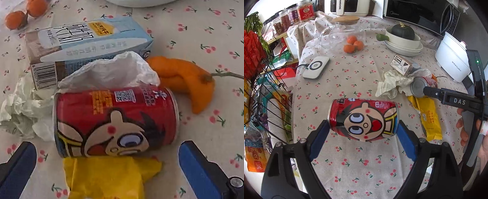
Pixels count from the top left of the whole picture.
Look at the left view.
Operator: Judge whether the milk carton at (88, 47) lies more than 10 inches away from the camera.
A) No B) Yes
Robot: A)
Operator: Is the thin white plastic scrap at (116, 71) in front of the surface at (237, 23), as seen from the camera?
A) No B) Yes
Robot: B)
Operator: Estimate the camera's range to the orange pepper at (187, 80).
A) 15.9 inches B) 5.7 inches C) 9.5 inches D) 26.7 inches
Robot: B)
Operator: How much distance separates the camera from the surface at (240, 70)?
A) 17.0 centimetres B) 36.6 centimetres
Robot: A)
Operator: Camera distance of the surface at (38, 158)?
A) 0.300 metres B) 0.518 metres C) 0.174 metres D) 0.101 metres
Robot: C)
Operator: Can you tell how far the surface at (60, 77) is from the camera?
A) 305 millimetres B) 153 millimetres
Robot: B)
